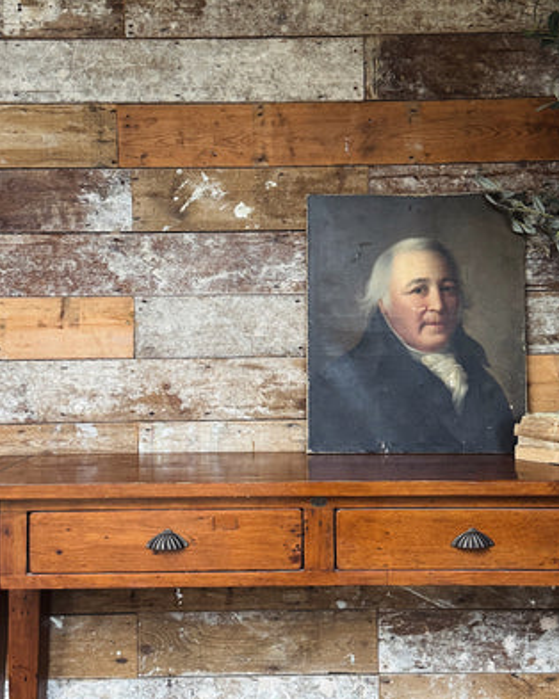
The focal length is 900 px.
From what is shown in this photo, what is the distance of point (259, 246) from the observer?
2.54 metres

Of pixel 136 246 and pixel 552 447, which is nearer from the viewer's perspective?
pixel 552 447

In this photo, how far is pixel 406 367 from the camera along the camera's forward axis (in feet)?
8.19

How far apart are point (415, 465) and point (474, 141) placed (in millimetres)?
937

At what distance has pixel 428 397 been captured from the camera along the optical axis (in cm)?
248

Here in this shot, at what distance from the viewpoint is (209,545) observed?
1992 millimetres

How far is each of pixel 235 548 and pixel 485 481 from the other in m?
0.57

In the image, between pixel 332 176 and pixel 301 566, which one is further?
pixel 332 176

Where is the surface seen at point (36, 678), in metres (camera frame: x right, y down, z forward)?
(-0.65, 0.89, 2.43)

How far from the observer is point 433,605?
247cm

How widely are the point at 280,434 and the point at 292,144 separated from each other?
810 mm

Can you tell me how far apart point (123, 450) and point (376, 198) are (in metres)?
1.00

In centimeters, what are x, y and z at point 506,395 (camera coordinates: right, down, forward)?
(63, 13, 247)

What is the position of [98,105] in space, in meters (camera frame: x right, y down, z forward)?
(-0.50, -0.68, 2.57)

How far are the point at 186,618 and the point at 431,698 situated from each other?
2.36ft

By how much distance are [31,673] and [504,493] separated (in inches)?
54.1

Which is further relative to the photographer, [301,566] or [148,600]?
[148,600]

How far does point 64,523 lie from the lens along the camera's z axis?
2004mm

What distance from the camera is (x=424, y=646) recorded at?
246cm

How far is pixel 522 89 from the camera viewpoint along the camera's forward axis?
2.50 meters

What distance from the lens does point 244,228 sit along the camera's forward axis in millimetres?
2540
